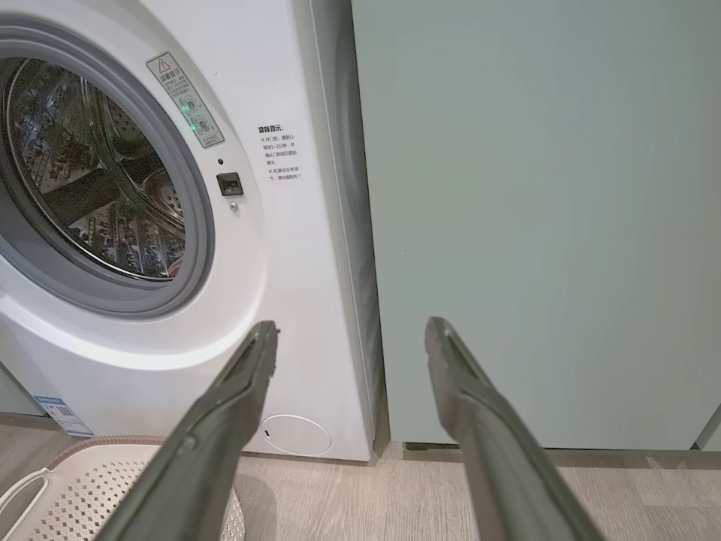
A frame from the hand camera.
Give me the depth of the pale green cabinet @ 581,225. -> approximately 337 mm
Farther one, the spot at pixel 649,32 or the spot at pixel 83,104? -> the spot at pixel 83,104
Is the spot at pixel 162,178 more than 1800 mm from where the picture was taken? (yes/no) -> no
depth of the spot at pixel 501,34 -> approximately 263 mm
Estimate depth: the spot at pixel 441,29. -> approximately 264 mm
What is the depth value of the spot at pixel 359,112? -> approximately 316 mm
For this image, determine the depth of the spot at pixel 615,301. -> approximately 378 mm
